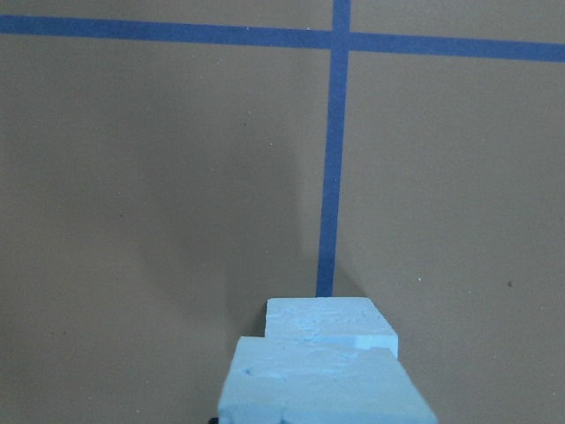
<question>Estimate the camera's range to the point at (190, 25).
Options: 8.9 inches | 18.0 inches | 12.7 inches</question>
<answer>8.9 inches</answer>
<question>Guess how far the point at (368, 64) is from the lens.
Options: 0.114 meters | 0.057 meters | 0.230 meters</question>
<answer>0.230 meters</answer>
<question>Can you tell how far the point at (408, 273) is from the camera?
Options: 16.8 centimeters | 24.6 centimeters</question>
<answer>24.6 centimeters</answer>
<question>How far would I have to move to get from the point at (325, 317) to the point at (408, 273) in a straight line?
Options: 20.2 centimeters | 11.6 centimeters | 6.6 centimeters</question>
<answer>6.6 centimeters</answer>
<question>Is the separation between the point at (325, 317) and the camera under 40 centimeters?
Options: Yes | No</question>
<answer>Yes</answer>
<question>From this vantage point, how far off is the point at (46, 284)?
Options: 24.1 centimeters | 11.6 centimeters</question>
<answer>24.1 centimeters</answer>
